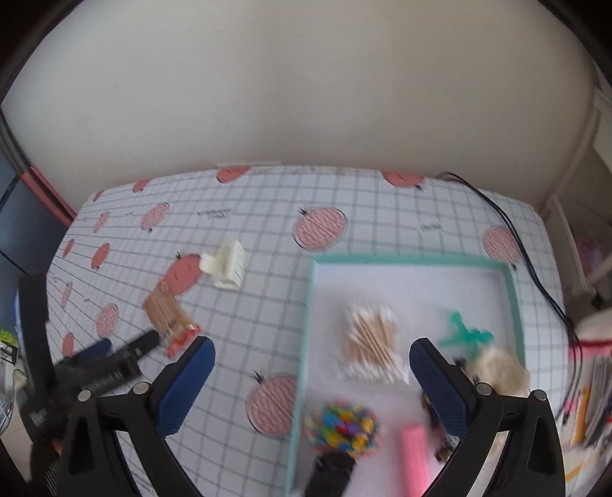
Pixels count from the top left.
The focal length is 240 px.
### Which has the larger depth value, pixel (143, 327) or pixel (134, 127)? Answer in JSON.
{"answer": "pixel (134, 127)"}

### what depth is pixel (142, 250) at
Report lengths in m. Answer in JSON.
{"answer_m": 0.344}

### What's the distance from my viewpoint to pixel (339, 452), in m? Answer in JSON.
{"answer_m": 0.154}

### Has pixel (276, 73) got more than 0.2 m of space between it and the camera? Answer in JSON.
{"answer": true}

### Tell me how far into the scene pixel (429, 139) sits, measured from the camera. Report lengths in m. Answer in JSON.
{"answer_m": 0.324}

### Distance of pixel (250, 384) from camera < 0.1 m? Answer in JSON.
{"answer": false}

